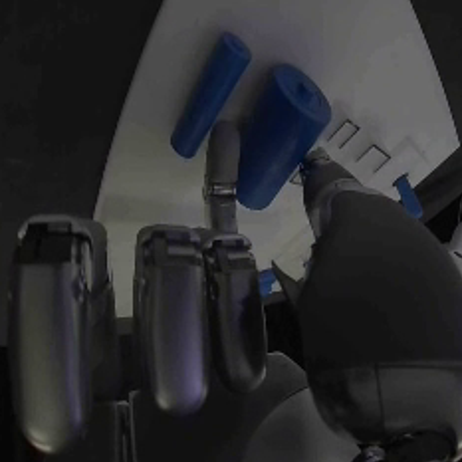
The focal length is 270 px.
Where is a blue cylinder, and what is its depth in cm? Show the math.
Position in the image: (290, 114)
Edges: (248, 124), (305, 156)
Size in the image = sqrt((305 - 248)**2 + (156 - 124)**2) = 65 px
Actual size ~ 2.9 cm
Depth = focal length * actual size / size in the image = 270 * 2.9 / 65 = 12.0 cm
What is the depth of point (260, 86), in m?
0.130
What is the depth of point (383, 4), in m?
0.117
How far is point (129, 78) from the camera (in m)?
0.103
